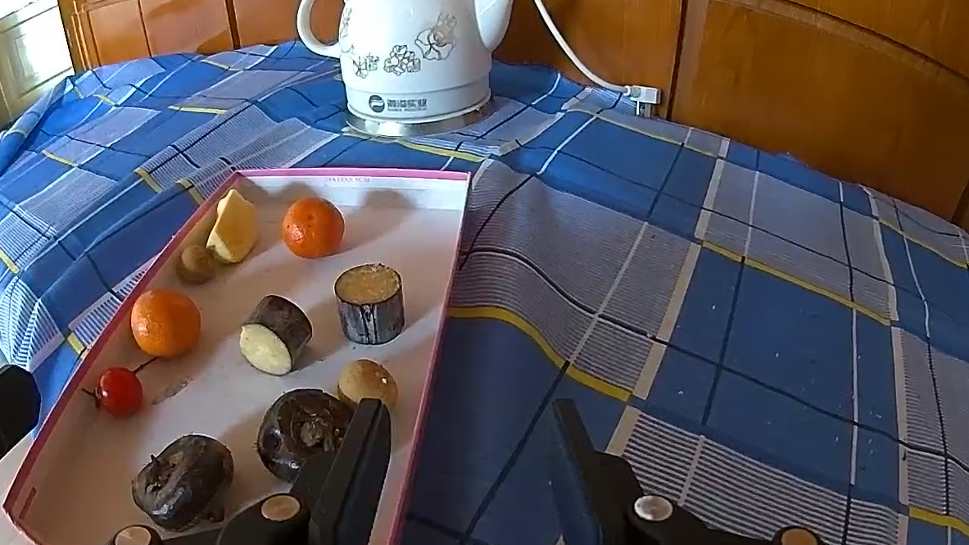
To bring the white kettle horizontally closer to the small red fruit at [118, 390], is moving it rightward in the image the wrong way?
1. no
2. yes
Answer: 2
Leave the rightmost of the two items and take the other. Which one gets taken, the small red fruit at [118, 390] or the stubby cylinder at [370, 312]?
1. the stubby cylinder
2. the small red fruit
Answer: 2
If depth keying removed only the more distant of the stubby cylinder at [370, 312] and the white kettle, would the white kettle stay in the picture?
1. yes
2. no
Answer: 2
